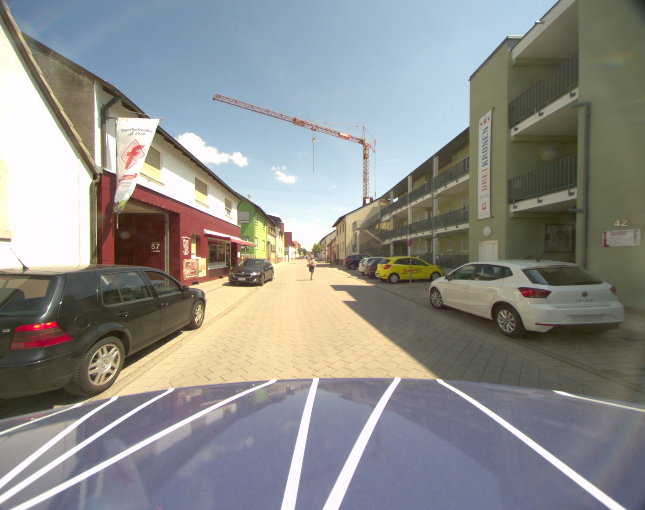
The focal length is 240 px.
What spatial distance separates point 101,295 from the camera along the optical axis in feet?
9.57

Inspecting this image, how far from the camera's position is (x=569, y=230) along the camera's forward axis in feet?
32.8

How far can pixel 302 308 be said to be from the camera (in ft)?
25.6

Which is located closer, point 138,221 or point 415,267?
point 138,221

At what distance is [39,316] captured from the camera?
86.5 inches

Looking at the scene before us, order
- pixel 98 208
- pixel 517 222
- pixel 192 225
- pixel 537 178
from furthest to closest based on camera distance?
pixel 192 225 → pixel 517 222 → pixel 537 178 → pixel 98 208

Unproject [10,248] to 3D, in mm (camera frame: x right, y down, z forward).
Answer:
(-6503, -138, 4834)

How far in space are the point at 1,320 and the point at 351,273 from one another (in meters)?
21.0

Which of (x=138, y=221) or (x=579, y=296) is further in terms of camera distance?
(x=138, y=221)

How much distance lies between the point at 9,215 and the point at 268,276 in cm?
1010

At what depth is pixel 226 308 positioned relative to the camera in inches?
308

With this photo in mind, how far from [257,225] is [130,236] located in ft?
60.1

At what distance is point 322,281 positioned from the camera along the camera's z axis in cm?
1653

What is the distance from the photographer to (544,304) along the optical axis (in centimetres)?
413

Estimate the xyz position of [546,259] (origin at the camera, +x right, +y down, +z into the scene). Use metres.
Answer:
(9.00, 0.20, 9.98)

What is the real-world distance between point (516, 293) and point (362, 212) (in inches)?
1210

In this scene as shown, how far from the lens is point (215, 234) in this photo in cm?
1509

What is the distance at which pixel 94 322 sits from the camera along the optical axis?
272cm

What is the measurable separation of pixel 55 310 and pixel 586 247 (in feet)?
36.9

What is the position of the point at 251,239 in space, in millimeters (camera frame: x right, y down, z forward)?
(-8082, -1772, 27057)

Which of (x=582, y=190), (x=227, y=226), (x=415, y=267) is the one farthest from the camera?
(x=227, y=226)

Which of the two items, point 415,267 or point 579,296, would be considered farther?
point 415,267

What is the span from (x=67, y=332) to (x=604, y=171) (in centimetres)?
1146
